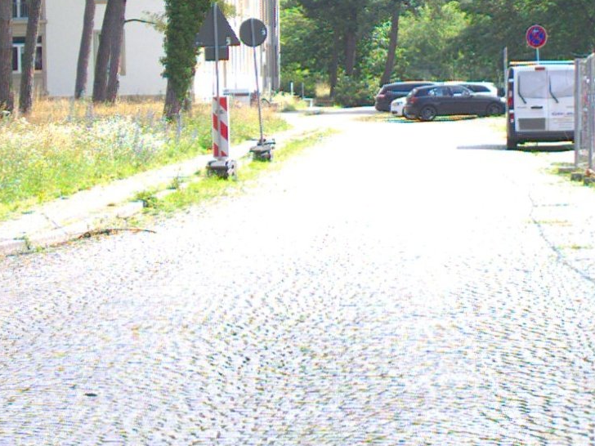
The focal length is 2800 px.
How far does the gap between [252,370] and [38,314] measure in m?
4.14

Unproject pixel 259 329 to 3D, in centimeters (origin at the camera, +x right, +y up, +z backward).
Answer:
(-24, -66, -1755)

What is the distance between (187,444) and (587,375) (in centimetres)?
347

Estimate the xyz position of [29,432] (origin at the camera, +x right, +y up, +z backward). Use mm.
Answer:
(-1182, -920, -12371)

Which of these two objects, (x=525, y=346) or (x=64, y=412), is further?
(x=525, y=346)

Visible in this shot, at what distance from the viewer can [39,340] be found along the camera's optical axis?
17072 millimetres

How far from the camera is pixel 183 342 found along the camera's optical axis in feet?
55.3

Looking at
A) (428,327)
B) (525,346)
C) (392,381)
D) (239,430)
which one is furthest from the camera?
(428,327)

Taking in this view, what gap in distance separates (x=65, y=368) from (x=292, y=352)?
150cm

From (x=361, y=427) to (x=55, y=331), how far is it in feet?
18.0

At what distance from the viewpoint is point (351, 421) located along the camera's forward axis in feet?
42.0

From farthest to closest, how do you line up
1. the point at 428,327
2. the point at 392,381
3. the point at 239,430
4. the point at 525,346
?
the point at 428,327, the point at 525,346, the point at 392,381, the point at 239,430

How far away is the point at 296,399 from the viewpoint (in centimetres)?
1374

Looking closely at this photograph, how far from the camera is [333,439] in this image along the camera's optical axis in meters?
12.1

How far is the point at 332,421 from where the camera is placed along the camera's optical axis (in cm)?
1278

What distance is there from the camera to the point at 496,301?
19.1 meters

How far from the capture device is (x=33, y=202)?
1361 inches

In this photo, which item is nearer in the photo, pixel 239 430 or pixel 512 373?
pixel 239 430

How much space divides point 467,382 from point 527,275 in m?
7.27

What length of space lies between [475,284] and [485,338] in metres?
4.12

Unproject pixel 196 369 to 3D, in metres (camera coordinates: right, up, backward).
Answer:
(-0.55, -0.79, -15.26)

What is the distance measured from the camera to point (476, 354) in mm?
15759

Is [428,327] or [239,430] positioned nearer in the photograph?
[239,430]
